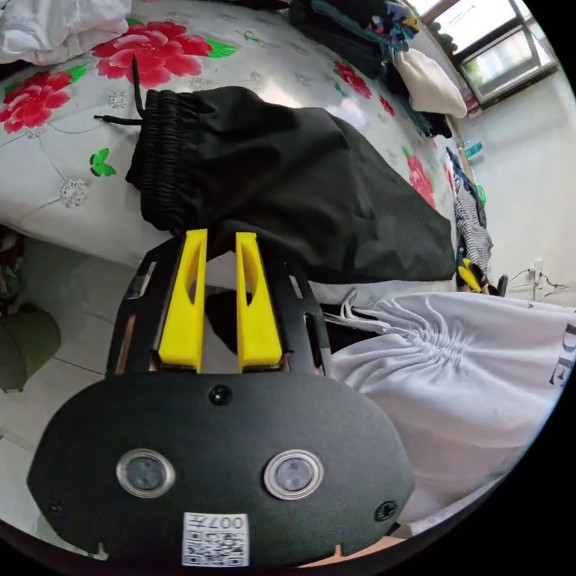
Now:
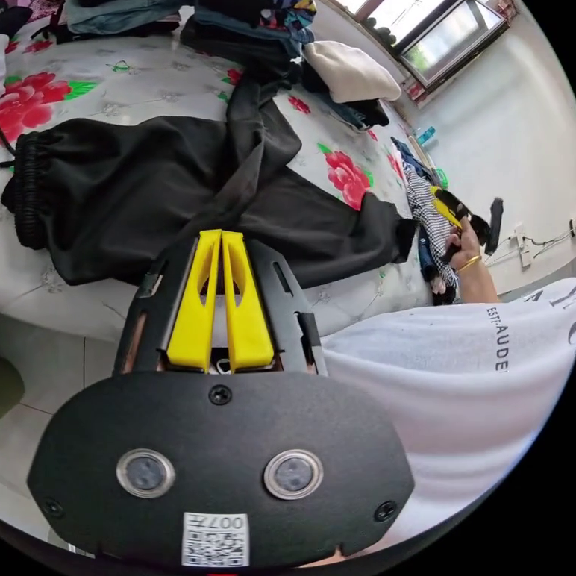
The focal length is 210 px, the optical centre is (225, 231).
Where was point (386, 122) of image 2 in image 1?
[449, 135]
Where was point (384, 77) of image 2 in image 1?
[455, 95]
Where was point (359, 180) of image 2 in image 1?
[426, 185]
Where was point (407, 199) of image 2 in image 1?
[454, 210]
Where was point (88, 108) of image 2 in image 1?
[238, 72]
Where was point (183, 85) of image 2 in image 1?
[308, 70]
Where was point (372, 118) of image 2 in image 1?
[437, 128]
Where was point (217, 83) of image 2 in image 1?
[331, 74]
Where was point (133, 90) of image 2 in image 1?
[271, 65]
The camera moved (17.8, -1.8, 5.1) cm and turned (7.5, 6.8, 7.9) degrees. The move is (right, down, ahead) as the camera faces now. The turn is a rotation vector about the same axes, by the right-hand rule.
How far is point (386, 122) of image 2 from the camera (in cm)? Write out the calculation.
Match in image 1: (449, 135)
Lens distortion: too large to triangulate
Estimated depth ≈ 59.4 cm
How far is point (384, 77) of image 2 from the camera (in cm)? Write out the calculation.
Match in image 1: (455, 95)
Lens distortion: too large to triangulate
Estimated depth ≈ 46.3 cm
